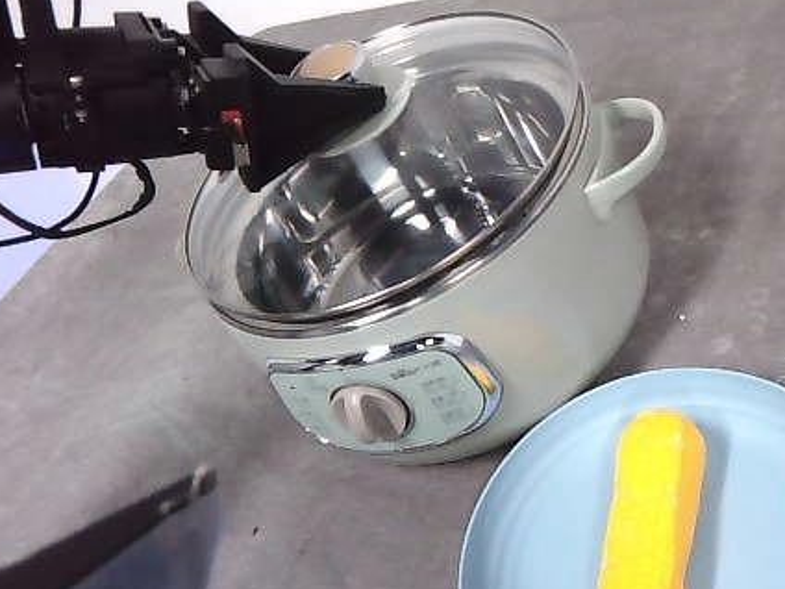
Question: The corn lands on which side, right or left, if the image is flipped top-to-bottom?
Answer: right

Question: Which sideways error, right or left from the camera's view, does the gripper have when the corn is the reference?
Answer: left

